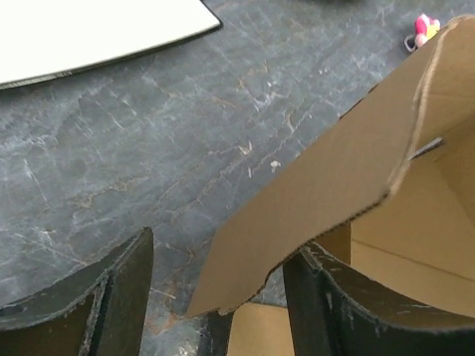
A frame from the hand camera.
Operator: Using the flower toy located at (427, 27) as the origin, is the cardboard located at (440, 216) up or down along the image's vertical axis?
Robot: down
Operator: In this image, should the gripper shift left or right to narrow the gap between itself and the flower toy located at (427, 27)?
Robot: right
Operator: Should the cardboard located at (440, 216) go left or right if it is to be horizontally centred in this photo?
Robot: left
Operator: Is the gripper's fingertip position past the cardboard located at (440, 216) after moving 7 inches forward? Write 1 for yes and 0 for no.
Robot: 1
